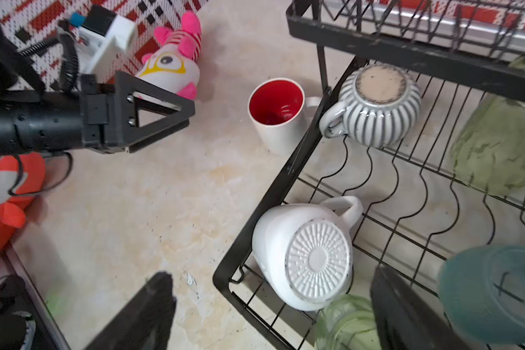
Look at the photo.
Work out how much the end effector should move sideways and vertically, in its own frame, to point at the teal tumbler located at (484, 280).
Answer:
You'd move 6.6 inches to the right and 4.2 inches down.
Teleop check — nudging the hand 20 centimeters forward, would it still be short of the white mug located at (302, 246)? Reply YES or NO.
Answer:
NO.
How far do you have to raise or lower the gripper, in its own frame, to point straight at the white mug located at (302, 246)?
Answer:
In the gripper's own frame, the vertical correction needed to align with the white mug located at (302, 246) is 4.6 inches down.
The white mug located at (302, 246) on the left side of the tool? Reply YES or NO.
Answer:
NO.
